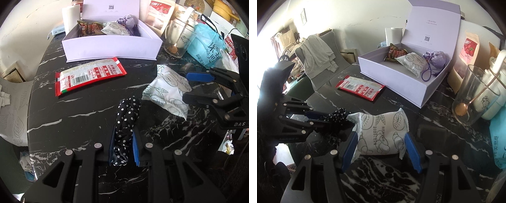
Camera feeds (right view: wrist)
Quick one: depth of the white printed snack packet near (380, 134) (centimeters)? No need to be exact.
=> Approx. 12 cm
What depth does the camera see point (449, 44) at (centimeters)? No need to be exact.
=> Approx. 21 cm
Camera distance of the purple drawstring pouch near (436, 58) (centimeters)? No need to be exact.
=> Approx. 24 cm
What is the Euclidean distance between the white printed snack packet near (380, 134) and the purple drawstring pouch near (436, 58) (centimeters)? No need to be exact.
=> Approx. 29 cm
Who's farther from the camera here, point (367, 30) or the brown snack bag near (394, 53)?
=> Point (367, 30)
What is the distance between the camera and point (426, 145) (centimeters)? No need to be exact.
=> Approx. 15 cm
